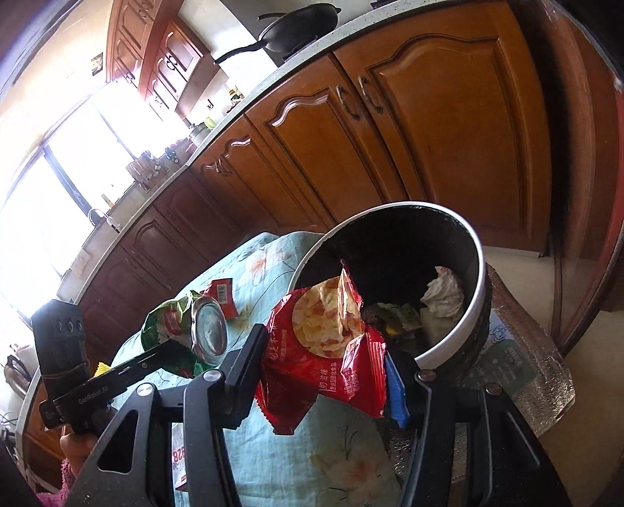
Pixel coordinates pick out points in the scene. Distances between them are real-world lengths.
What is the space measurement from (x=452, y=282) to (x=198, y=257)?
5.317 ft

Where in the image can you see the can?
[207,330]

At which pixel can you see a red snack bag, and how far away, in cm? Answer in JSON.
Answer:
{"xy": [328, 343], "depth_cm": 10.8}

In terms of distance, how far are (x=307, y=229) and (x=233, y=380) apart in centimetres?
116.9

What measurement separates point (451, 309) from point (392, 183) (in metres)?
0.54

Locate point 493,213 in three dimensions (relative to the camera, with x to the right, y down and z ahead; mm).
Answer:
(510, -158, 547)

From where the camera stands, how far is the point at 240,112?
74.7 centimetres

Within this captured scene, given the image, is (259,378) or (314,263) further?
(314,263)

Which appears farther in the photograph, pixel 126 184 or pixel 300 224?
pixel 126 184

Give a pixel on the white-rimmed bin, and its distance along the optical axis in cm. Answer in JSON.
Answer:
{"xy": [478, 250], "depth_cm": 16.4}

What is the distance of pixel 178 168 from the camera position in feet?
5.34

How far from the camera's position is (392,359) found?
87 mm

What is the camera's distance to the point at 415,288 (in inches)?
12.06

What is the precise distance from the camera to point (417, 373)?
76 millimetres

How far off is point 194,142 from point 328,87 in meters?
1.36

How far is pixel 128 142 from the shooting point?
1469 mm

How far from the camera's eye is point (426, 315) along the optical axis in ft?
0.91

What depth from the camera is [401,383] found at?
74 millimetres

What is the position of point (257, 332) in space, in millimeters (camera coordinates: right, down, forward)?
(-27, 29, 105)

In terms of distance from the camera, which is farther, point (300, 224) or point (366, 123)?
point (300, 224)
